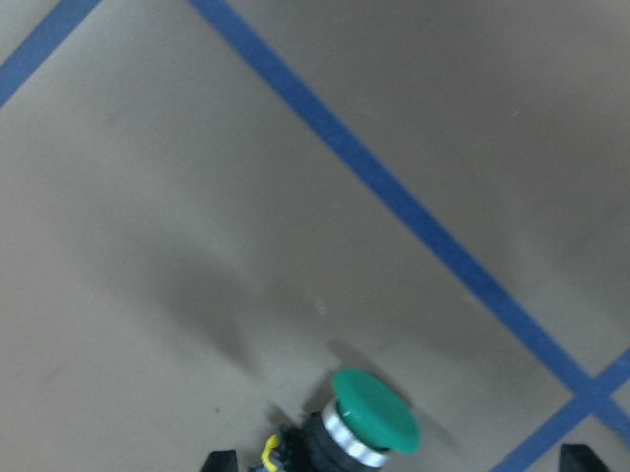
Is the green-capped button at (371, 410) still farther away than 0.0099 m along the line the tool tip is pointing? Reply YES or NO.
YES
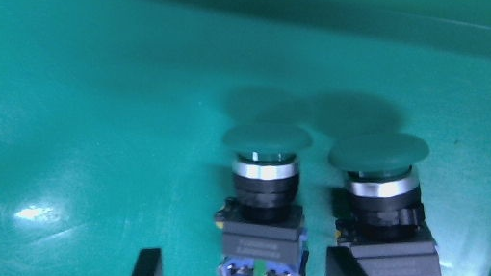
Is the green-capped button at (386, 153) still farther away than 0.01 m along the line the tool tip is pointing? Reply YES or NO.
YES
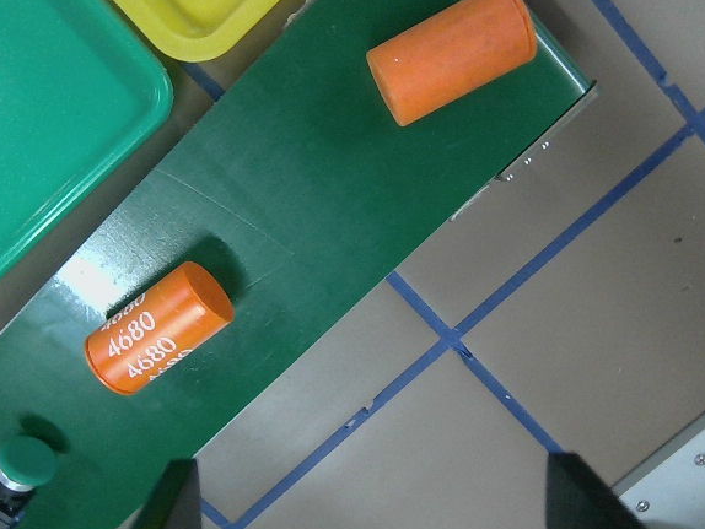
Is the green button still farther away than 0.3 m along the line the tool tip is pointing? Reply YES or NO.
NO
